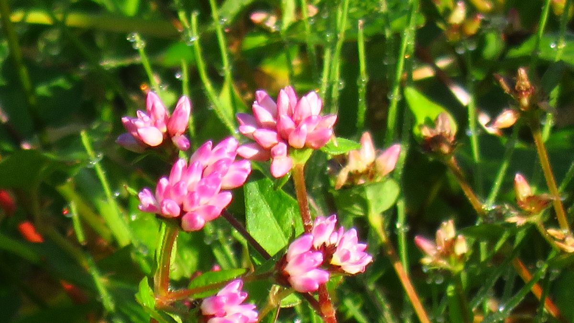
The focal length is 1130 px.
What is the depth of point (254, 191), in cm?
15.8
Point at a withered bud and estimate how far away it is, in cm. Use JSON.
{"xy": [444, 249], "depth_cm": 16.9}
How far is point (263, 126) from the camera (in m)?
0.151
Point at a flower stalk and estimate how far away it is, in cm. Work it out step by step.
Position in the image: (550, 177)
Opposite edges: (533, 122), (566, 231)
Apparent size = √((566 − 533)² + (231 − 122)²) = 114 px
Real size ≈ 1.7 cm
Depth = focal length × real size / apparent size = 1130 × 1.7 / 114 = 16.9 cm
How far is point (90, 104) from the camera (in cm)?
25.0
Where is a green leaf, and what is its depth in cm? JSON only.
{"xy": [270, 215], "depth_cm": 15.8}
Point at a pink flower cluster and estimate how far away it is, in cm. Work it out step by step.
Position in the image: (198, 185)
Opposite edges: (144, 211), (247, 160)
Apparent size = √((247 − 144)² + (211 − 160)²) = 115 px
Real size ≈ 1.5 cm
Depth = focal length × real size / apparent size = 1130 × 1.5 / 115 = 14.7 cm
